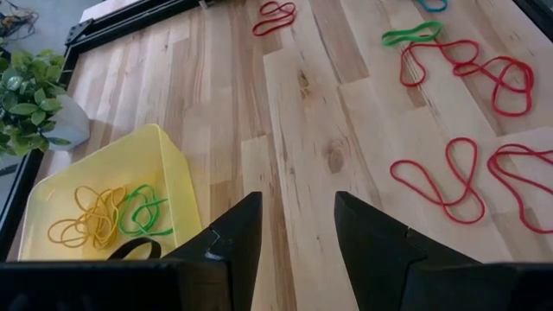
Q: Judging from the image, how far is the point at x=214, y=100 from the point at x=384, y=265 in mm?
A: approximately 380 millimeters
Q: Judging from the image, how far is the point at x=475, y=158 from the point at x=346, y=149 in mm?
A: approximately 122 millimeters
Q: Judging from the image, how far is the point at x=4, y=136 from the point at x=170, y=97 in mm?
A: approximately 217 millimeters
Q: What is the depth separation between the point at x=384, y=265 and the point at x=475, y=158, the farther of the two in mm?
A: approximately 195 millimeters
